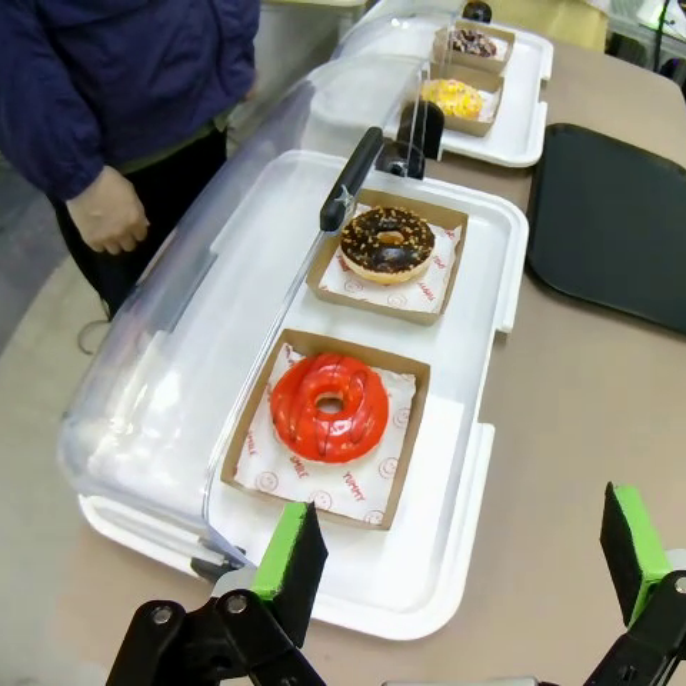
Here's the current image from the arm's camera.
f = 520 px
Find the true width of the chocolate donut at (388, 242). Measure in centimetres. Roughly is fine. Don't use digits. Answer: Nine centimetres.
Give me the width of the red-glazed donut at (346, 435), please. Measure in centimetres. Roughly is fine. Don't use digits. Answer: Nine centimetres.
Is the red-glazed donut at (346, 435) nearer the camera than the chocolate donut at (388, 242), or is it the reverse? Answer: The red-glazed donut.
